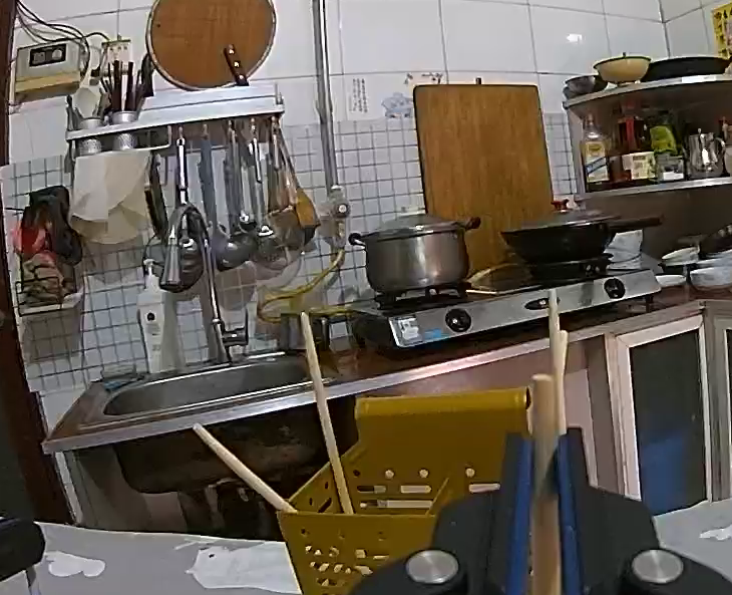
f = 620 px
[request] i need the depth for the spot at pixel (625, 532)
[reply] Looking through the camera, the spot at pixel (625, 532) is about 8.4 cm away.
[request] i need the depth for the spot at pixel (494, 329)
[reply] Looking through the camera, the spot at pixel (494, 329) is about 136.4 cm away.
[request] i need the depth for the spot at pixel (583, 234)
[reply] Looking through the camera, the spot at pixel (583, 234) is about 146.4 cm away.
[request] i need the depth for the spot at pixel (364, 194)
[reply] Looking through the camera, the spot at pixel (364, 194) is about 175.6 cm away.
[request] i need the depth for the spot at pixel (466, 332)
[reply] Looking through the camera, the spot at pixel (466, 332) is about 129.4 cm away.
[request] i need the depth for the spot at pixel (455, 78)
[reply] Looking through the camera, the spot at pixel (455, 78) is about 182.1 cm away.
